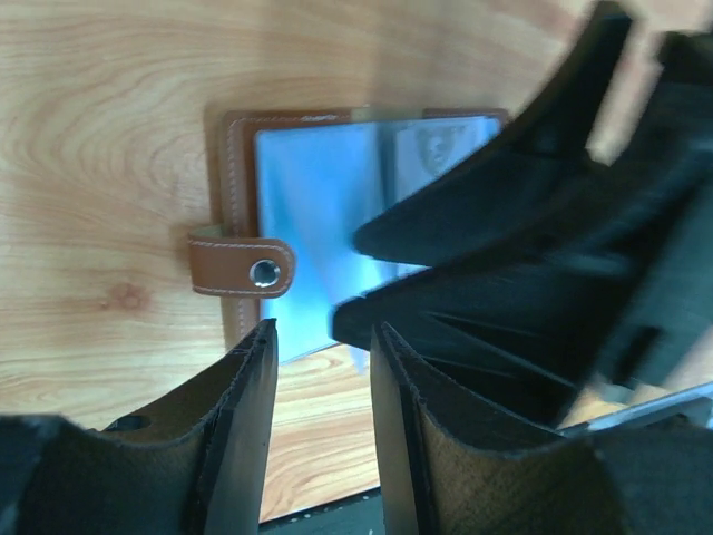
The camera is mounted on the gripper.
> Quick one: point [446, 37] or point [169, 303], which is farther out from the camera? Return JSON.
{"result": "point [446, 37]"}
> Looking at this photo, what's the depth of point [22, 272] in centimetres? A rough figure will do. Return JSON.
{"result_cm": 15}
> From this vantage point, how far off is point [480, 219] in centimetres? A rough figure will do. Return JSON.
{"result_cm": 19}
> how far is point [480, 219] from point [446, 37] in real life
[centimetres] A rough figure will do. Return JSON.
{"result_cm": 10}
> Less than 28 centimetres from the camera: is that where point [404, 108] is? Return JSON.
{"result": true}
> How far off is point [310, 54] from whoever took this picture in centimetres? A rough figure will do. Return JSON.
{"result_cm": 19}
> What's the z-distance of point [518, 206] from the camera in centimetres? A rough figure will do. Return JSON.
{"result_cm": 18}
